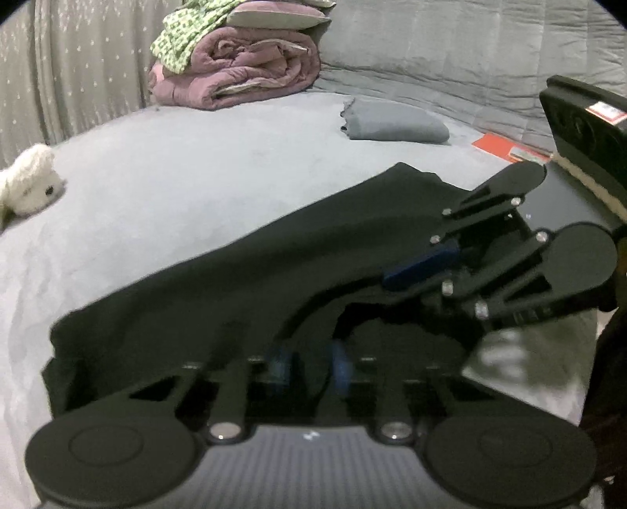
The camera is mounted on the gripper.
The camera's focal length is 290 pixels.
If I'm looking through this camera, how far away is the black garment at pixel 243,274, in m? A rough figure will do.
Looks like 0.20 m.
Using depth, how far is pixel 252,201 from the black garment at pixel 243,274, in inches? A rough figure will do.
I get 5 in.
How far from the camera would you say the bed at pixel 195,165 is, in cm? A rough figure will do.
Roughly 40 cm from the viewpoint.
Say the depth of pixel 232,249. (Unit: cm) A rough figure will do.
It's roughly 21 cm from the lens.
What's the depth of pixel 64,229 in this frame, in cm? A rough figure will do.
It's roughly 28 cm from the lens.
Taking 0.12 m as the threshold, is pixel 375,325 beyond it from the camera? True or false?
true
